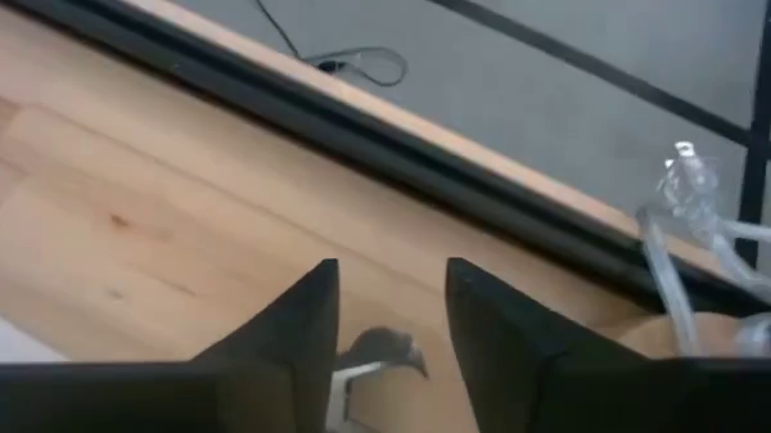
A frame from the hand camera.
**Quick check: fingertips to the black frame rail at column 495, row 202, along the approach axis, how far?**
Close to 79mm.

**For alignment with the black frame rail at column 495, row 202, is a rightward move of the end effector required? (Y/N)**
Y

